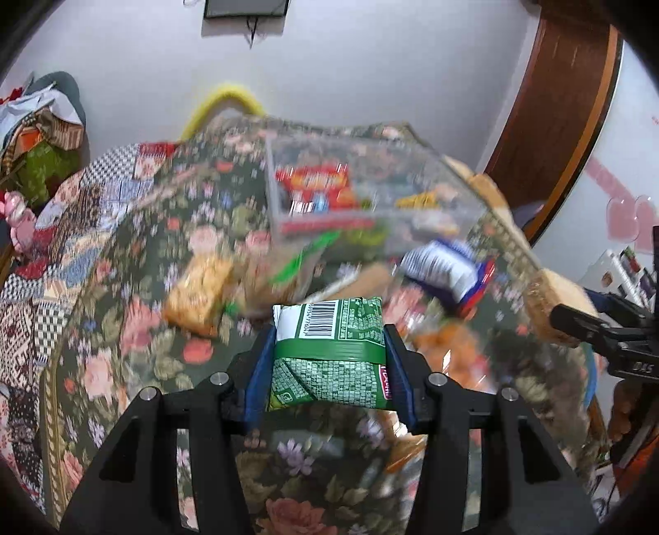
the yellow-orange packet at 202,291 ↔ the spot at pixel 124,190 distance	67 cm
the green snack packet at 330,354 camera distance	10 cm
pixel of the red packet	317,180
